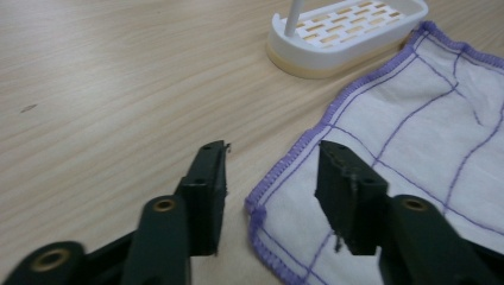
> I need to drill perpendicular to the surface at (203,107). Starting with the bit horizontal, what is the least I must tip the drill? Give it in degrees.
90 deg
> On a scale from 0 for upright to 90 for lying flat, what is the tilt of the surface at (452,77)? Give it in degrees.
90 deg
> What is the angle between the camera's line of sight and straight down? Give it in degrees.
36 deg
